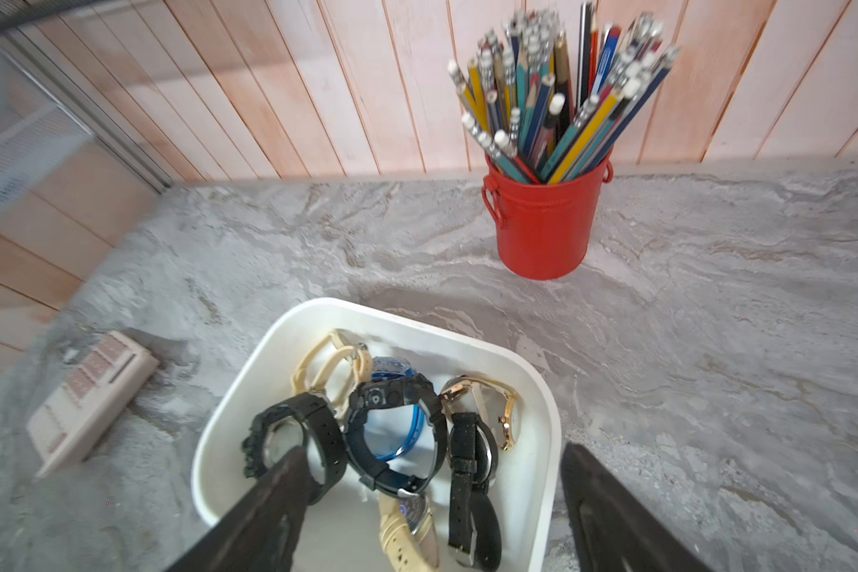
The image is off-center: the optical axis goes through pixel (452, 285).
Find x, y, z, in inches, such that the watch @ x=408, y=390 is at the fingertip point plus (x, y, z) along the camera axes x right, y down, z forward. (-0.9, 0.8, 5.1)
